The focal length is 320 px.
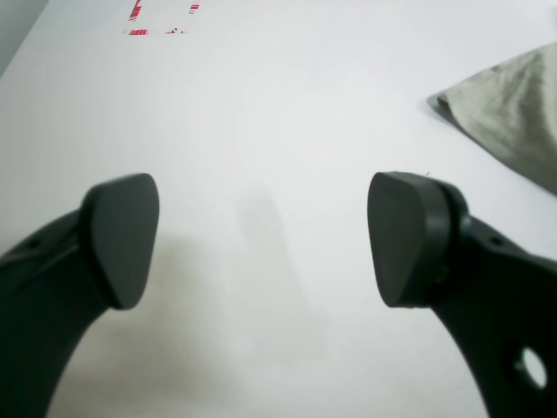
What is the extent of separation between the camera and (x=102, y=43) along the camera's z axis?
1.228ft

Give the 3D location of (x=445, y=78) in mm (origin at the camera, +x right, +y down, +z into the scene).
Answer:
(131, -102, 250)

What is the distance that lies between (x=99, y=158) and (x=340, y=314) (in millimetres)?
261

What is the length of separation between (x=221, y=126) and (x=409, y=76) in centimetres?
16.2

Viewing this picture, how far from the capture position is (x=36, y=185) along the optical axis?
0.305 meters

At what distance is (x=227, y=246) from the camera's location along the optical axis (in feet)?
0.755

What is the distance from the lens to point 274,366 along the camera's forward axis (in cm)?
19.1

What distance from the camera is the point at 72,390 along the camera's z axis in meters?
0.213

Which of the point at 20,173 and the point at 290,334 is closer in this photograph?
the point at 290,334

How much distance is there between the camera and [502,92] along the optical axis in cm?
23.0

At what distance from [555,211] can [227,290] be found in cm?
21.3

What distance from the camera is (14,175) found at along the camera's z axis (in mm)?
317

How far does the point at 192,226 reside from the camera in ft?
0.802

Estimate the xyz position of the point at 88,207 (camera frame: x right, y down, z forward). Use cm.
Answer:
(-4.4, 0.0, 7.2)

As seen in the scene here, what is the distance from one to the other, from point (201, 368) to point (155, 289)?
6.7 centimetres

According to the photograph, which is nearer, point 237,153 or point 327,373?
point 327,373

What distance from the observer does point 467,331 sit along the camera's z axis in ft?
0.236

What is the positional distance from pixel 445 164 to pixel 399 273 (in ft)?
0.561

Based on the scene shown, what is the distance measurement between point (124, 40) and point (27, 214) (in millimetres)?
226

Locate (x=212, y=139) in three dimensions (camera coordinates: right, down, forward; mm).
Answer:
(-59, -61, 277)
